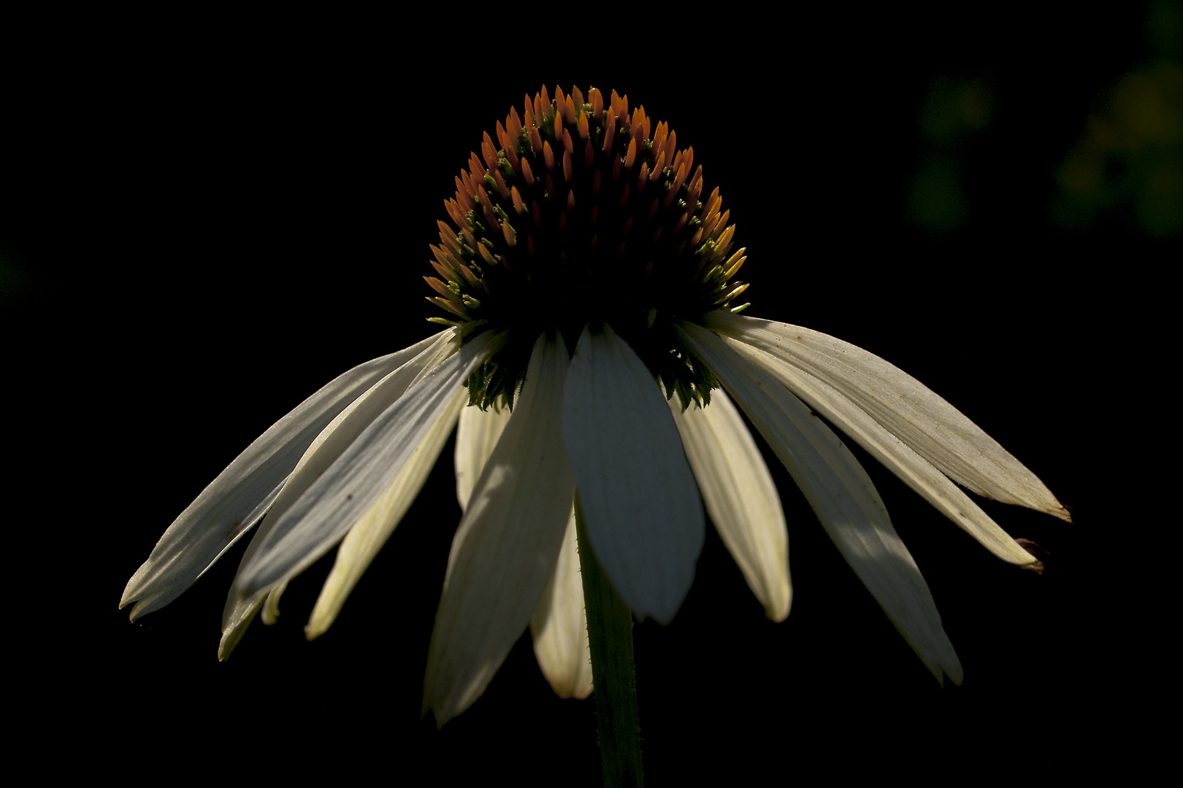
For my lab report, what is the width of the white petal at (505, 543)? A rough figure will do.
approx. 10 mm
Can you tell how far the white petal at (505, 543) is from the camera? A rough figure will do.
approx. 111 mm
